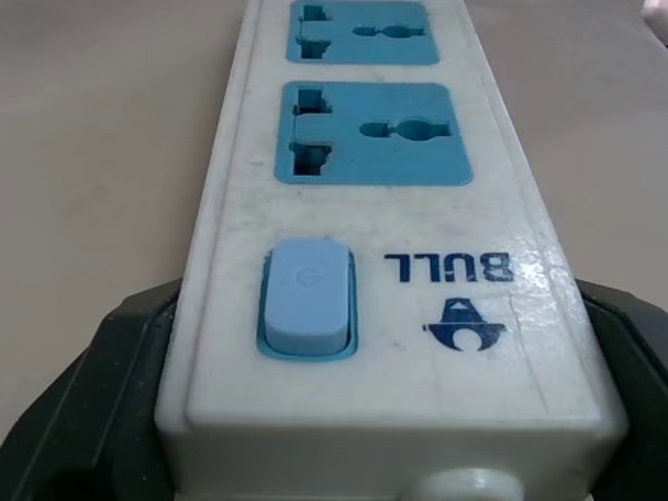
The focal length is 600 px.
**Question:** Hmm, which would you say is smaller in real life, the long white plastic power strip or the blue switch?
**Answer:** blue switch

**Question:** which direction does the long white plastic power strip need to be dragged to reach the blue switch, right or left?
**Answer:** left

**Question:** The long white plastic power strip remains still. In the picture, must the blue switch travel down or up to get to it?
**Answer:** down

